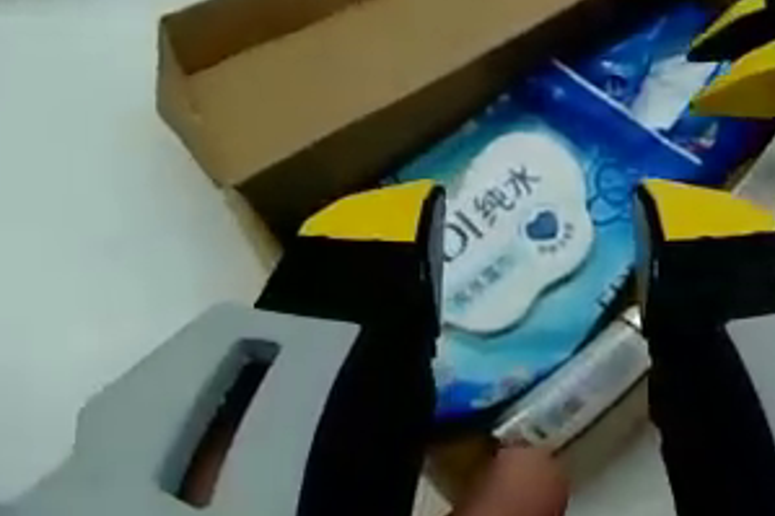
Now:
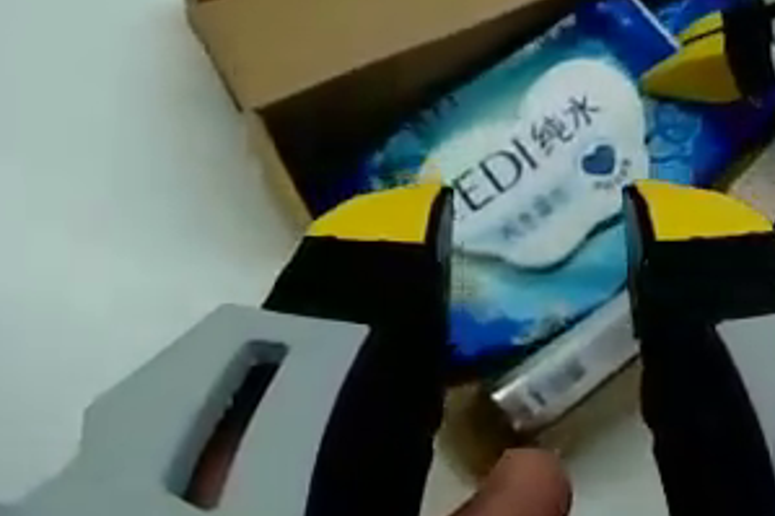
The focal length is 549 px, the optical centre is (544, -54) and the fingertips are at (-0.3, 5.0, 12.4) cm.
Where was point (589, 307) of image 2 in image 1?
[552, 366]
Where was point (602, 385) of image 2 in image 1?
[598, 418]
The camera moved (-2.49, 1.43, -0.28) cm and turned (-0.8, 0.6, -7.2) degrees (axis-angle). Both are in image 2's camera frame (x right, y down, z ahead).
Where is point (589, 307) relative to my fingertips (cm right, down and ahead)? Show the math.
Match in image 1: (552, 366)
Lens distortion: too large to triangulate
Estimated depth ≈ 19.2 cm
Right of the camera ≈ 1.9 cm
Down from the camera ≈ 15.0 cm
Offset = (right, down, depth) - fingertips = (1.9, 15.0, 19.2) - (-0.3, 5.0, 12.4) = (2.2, 10.0, 6.8) cm
Would the fingertips close on that exact spot? no
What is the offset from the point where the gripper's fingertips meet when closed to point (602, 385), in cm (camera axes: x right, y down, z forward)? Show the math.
Match in image 1: (598, 418)
Lens distortion: too large to triangulate
Estimated depth ≈ 16.9 cm
Right of the camera ≈ 2.4 cm
Down from the camera ≈ 17.8 cm
Offset = (right, down, depth) - fingertips = (2.4, 17.8, 16.9) - (-0.3, 5.0, 12.4) = (2.7, 12.8, 4.5) cm
Would the fingertips close on that exact spot? no
